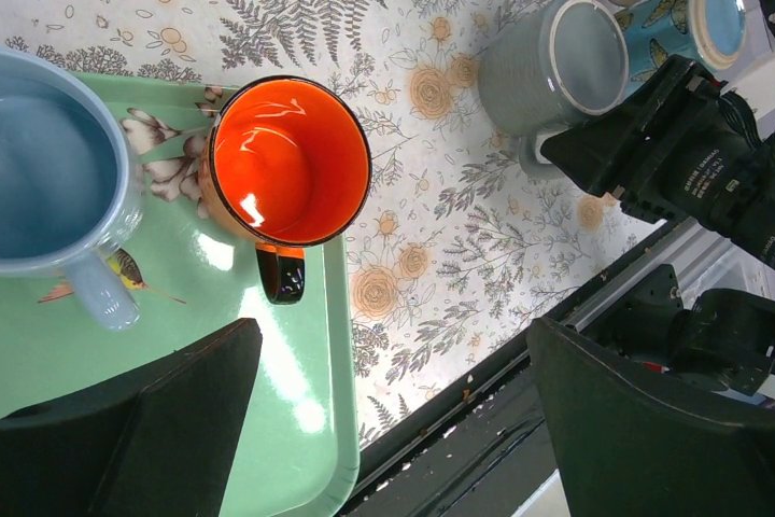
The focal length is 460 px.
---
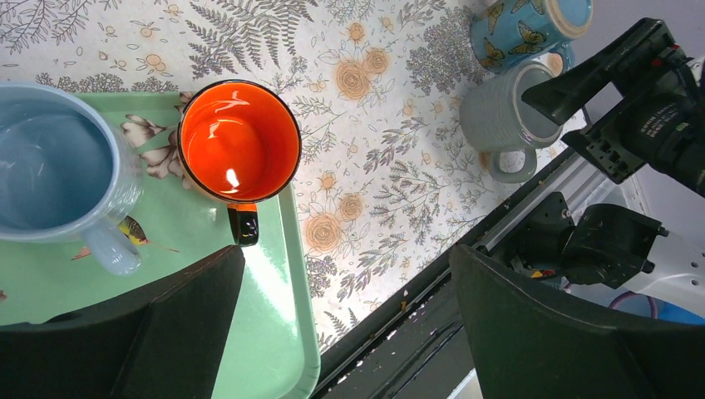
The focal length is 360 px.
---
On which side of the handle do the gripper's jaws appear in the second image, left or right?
right
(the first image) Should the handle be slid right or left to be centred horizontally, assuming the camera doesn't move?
right
